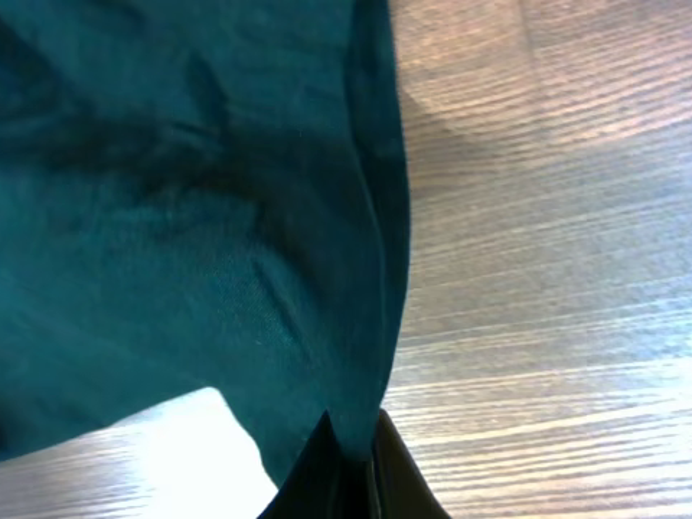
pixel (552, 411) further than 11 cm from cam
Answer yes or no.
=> Yes.
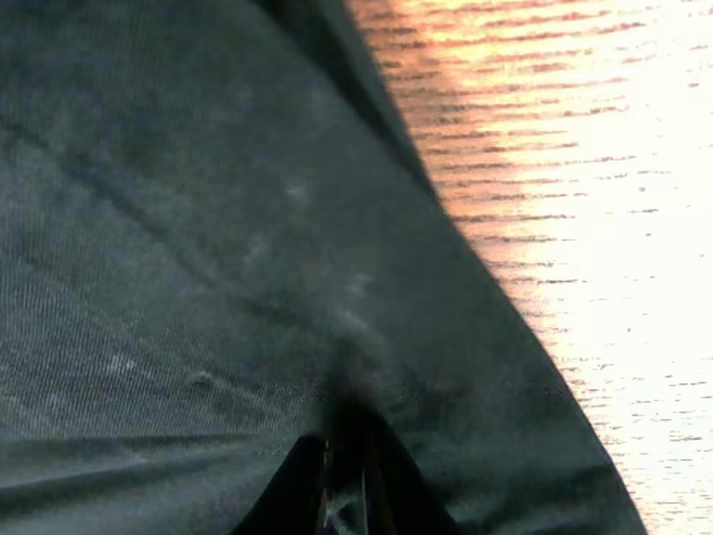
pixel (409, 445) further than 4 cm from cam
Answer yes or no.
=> Yes.
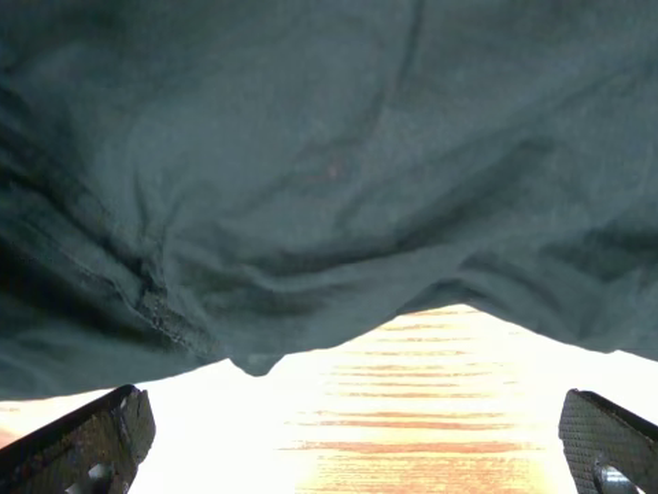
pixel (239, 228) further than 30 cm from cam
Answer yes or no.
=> No.
